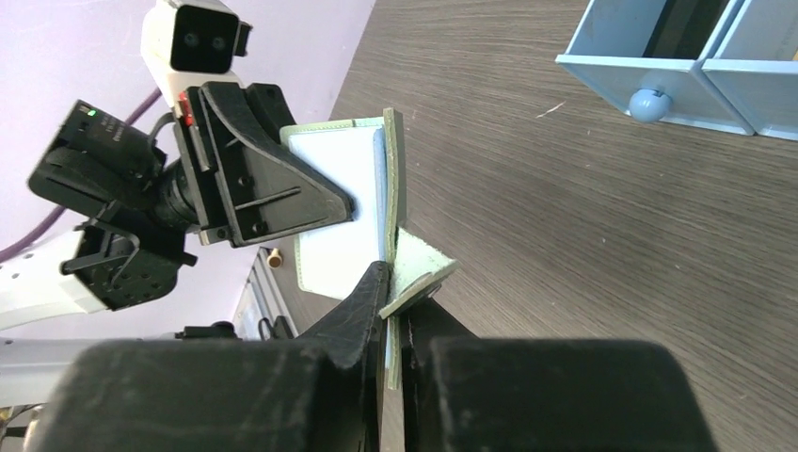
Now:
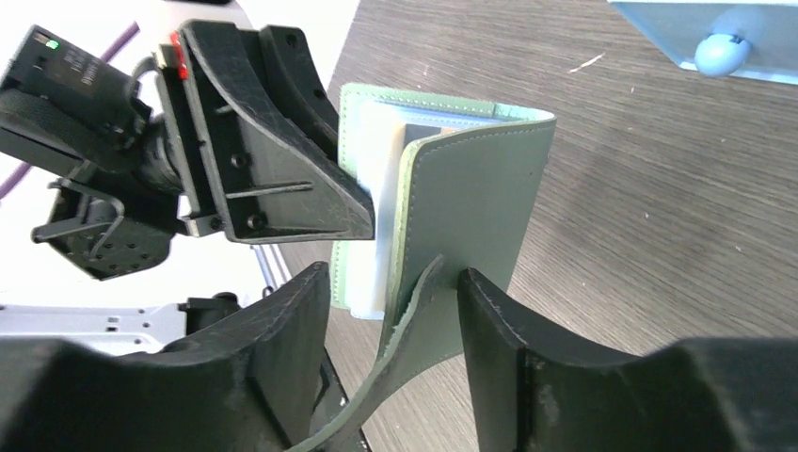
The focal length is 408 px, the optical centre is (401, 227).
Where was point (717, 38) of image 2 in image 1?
[644, 92]
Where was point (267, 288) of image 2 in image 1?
[263, 319]
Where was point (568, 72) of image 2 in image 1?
[536, 117]
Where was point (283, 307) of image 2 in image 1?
on the gripper
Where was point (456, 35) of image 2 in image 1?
[441, 84]
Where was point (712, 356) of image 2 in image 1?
on the gripper
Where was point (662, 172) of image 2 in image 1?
[615, 203]
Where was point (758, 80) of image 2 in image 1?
[684, 125]
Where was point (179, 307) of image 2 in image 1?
[175, 335]
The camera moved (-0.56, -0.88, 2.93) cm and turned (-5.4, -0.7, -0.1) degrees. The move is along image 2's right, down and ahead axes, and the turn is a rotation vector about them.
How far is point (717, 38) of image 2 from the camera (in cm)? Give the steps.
In image 1: (644, 92)
Lens distortion: small
With the camera's turn undone = (644, 92) rotated by (5.4, 0.7, 0.1) degrees = (660, 47)
Disparity in x = 660 - 717 = -57 px
Pixels from centre = 660 - 401 = 259 px
Depth = (focal length × move right - pixels from centre × move ahead) / disparity = (408 × (-0.56) - 259 × 2.93) / (-57) = (-228.48 - 758.87) / (-57) = -987.35 / (-57) = 17.3 cm
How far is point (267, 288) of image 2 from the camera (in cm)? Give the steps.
In image 1: (263, 319)
Lens distortion: small
With the camera's turn undone = (263, 319) rotated by (5.4, 0.7, 0.1) degrees = (271, 279)
Disparity in y = 279 - 288 = -9 px, too small to triangulate
Estimated depth ≈ 66.9 cm
